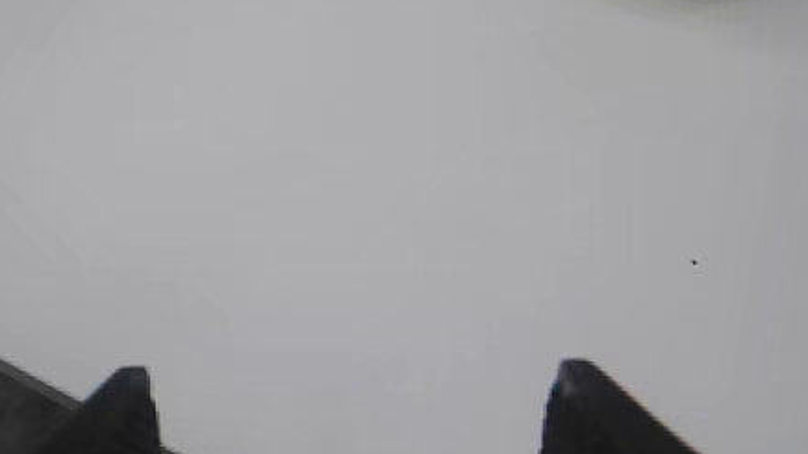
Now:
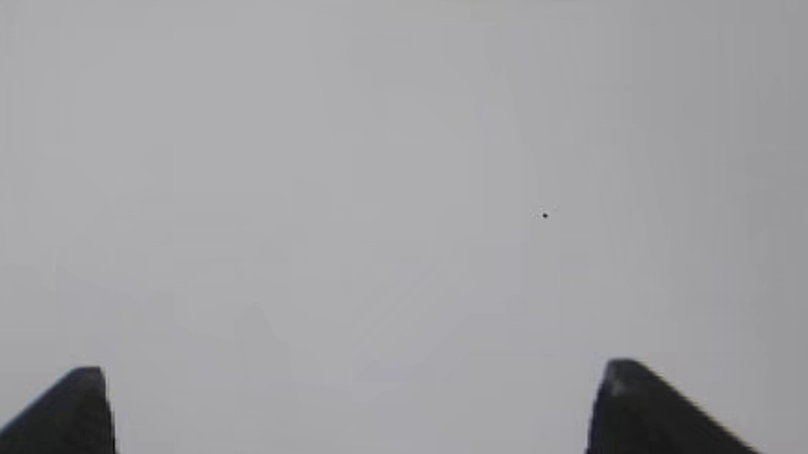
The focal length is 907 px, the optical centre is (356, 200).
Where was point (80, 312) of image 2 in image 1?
[222, 232]
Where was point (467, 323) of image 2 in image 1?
[588, 346]
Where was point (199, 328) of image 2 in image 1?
[327, 278]
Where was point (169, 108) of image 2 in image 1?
[347, 63]
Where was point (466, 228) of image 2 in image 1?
[609, 254]
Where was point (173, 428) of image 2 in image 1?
[282, 364]
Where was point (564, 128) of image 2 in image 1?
[735, 182]
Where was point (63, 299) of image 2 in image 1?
[210, 216]
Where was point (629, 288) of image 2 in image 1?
[763, 358]
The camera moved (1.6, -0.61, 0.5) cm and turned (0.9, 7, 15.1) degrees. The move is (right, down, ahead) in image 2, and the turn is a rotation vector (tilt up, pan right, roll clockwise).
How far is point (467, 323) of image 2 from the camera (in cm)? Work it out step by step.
Same point in image 1: (588, 346)
Lens distortion: small
Corrected for the turn = (588, 346) rotated by (-0.9, -7, -15.1) degrees = (505, 307)
Disparity in x = 505 − 467 = 38 px
Pixels from centre = 505 − 356 = 149 px
Depth = (focal length × move right − pixels from centre × move ahead) / disparity = (907 × 1.6 − 149 × 0.5) / 38 = (1451.2 − 74.5) / 38 = 1376.7 / 38 = 36.2 cm
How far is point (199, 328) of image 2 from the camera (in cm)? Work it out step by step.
Same point in image 1: (327, 278)
Lens distortion: small
Corrected for the turn = (327, 278) rotated by (-0.9, -7, -15.1) degrees = (240, 313)
Disparity in x = 240 − 199 = 41 px
Pixels from centre = 240 − 356 = -116 px
Depth = (focal length × move right − pixels from centre × move ahead) / disparity = (907 × 1.6 − (-116) × 0.5) / 41 = (1451.2 − (-58)) / 41 = 1509.2 / 41 = 36.8 cm
